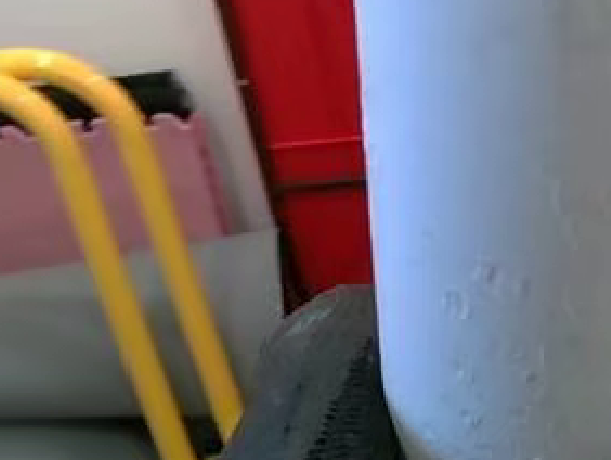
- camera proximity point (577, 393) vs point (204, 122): Point (577, 393).
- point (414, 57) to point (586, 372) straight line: 2.5 cm.
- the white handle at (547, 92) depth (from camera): 5.3 cm.
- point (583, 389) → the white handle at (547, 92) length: 2.1 cm.
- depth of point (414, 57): 5.6 cm.
